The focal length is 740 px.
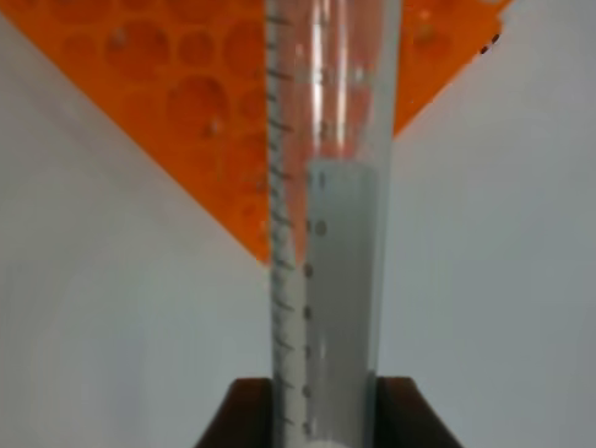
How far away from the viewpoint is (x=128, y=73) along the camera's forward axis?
0.341 meters

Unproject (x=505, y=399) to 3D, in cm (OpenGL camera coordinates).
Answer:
(9.5, -8.0, -34.1)

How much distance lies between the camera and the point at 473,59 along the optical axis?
36.0cm

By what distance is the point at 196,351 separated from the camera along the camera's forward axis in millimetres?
348

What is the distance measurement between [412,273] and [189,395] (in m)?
0.119

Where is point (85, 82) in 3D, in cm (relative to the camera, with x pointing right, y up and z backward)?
(-9.6, 6.4, -34.1)

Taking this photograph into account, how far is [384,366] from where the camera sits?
0.344 m

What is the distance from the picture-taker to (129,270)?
354 millimetres

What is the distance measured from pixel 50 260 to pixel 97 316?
35 mm

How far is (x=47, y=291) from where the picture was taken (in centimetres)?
35.4

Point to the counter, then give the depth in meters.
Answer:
[27, 314], 0.353 meters

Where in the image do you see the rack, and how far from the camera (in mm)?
(147, 70), 341 mm

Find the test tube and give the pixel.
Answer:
[328, 253]

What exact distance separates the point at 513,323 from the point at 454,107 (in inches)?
4.14

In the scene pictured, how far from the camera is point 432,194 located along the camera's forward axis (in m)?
0.354

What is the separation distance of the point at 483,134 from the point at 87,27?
0.189 meters

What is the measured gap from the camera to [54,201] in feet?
1.176
